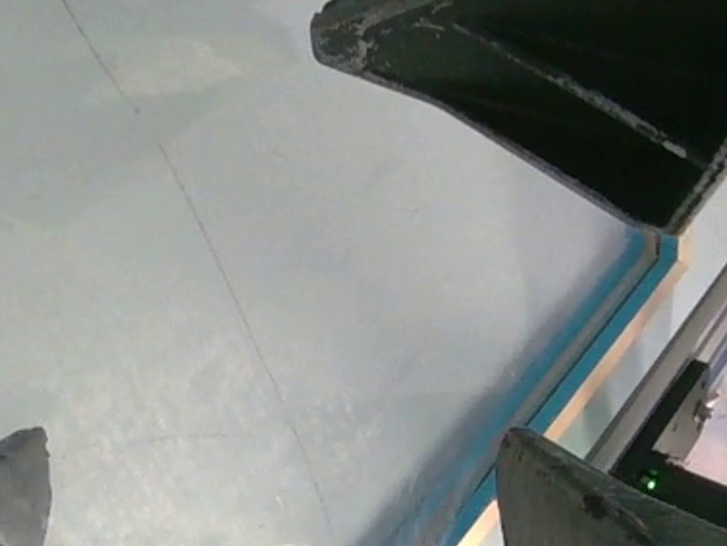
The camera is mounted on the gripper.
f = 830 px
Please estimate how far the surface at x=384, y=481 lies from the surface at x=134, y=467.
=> Going straight from the surface at x=384, y=481 to the surface at x=134, y=467 covers 11.5 cm.
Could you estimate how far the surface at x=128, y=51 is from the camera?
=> The surface at x=128, y=51 appears at a camera distance of 15.8 cm.
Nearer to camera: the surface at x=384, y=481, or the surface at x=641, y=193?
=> Between the surface at x=384, y=481 and the surface at x=641, y=193, the one more in the foreground is the surface at x=641, y=193.
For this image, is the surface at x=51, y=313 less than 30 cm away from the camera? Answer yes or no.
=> Yes
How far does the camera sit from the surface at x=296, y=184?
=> The surface at x=296, y=184 has a depth from the camera of 20.6 cm.
